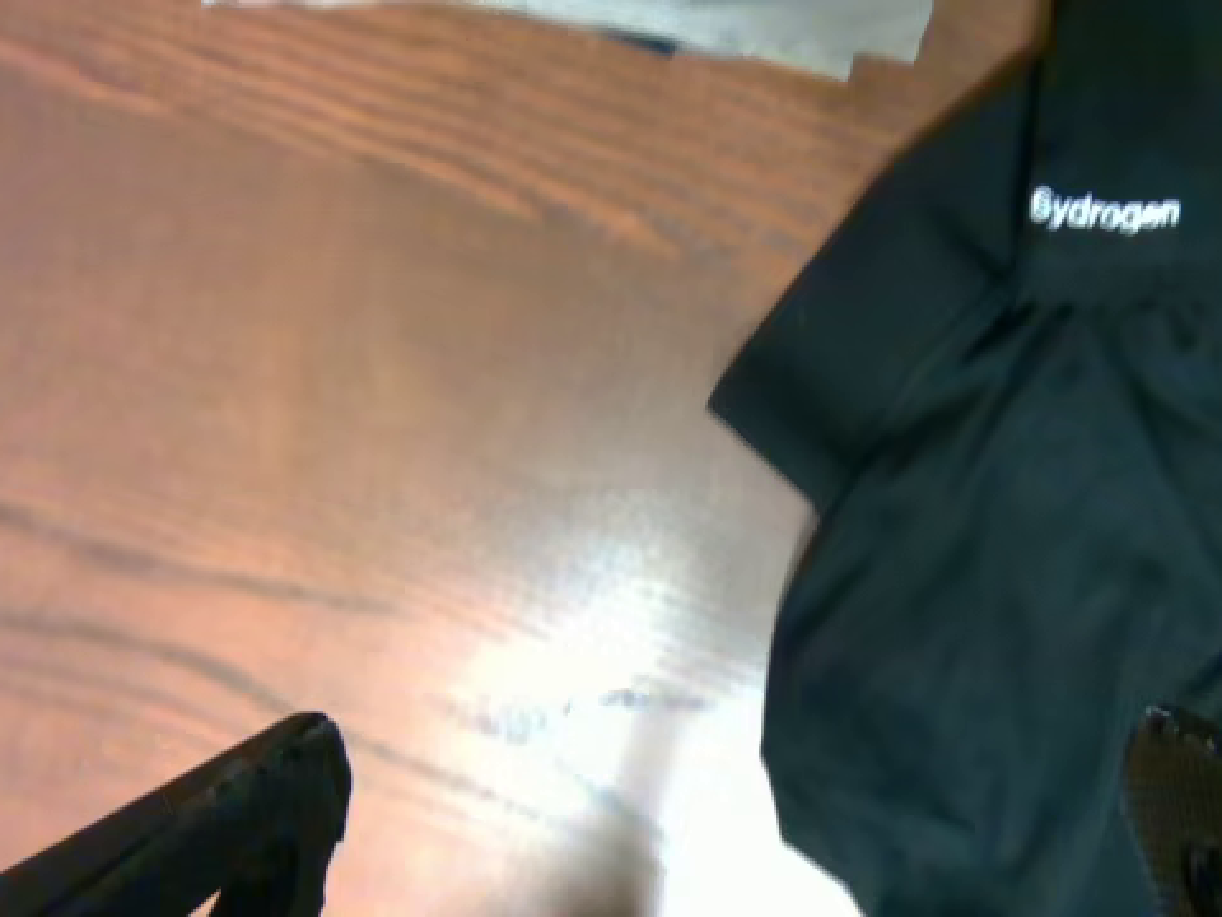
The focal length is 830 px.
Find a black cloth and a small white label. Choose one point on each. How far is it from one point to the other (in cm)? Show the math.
Black cloth: pixel (1151, 429), depth ≈ 32.7 cm
Small white label: pixel (1129, 217), depth ≈ 28.6 cm
Gap in the image plane ≈ 7.7 cm
Depth gap = 32.7 - 28.6 = 4.1 cm
Total distance = √(gap in the image plane² + depth gap²) = √(7.7² + 4.1²) = 8.7 cm
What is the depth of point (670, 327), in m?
0.345
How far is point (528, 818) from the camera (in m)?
0.379
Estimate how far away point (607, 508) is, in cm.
35.7
